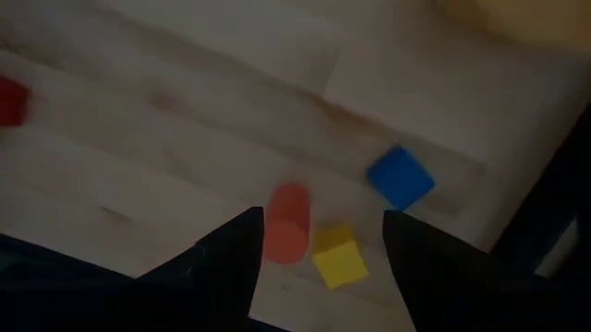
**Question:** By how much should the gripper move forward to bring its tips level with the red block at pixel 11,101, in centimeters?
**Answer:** around 11.3 centimeters

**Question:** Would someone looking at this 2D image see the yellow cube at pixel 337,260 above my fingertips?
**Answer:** no

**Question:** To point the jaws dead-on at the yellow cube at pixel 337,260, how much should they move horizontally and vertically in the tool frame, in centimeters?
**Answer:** right 1.6 centimeters, then down 7.9 centimeters

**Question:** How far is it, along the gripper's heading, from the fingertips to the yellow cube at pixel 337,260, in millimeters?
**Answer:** around 79 millimeters

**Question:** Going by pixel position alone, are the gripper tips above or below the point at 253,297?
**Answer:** above

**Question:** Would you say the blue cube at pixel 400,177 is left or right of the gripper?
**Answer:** right

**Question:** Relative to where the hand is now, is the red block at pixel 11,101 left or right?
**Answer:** left

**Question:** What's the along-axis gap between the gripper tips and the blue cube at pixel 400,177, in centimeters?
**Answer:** around 8.9 centimeters

